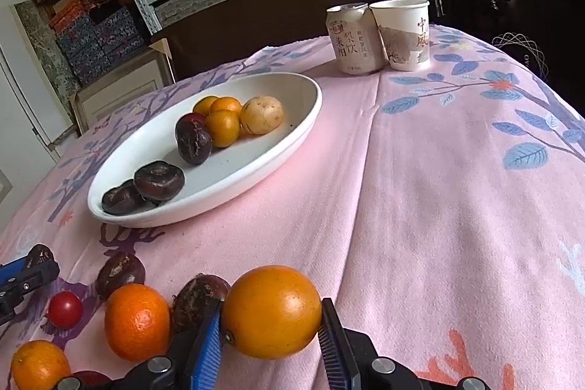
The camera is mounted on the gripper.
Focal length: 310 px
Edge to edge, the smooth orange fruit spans 0.037 metres.
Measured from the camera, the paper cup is 0.275 metres away.
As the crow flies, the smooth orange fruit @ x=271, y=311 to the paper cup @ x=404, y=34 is 0.335 metres.
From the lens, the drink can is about 0.312 metres away.
